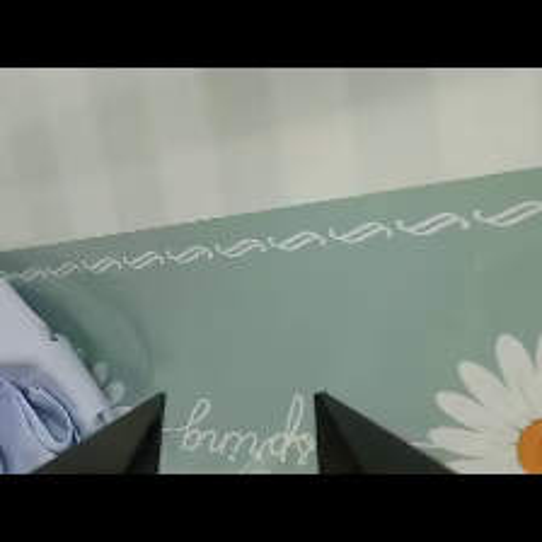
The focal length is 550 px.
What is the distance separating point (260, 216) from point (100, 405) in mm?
176

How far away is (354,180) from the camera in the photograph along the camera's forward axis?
27.9 centimetres

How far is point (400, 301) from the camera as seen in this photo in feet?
0.92

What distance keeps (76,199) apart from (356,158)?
18.9 cm

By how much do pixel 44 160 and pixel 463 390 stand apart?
0.962 ft

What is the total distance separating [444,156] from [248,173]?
10.2 cm

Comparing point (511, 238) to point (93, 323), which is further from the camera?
point (93, 323)

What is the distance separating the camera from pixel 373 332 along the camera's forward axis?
0.29 metres

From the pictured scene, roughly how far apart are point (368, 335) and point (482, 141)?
0.11 metres

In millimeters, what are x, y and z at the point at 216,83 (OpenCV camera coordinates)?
(-10, -119, 301)

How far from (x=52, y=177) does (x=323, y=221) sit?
192mm

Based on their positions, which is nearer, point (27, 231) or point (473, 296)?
point (473, 296)

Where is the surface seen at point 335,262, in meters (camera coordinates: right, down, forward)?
(0.053, -0.021, 0.294)

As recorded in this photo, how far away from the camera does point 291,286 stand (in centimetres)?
30.9

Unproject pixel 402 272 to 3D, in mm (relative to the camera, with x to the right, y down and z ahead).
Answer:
(84, -15, 278)

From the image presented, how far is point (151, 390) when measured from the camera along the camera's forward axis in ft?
1.23

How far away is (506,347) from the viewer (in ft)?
0.86

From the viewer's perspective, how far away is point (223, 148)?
0.31 metres

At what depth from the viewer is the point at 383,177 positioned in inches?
10.71

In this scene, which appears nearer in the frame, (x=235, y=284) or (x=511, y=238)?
(x=511, y=238)

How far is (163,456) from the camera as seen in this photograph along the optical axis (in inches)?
15.07
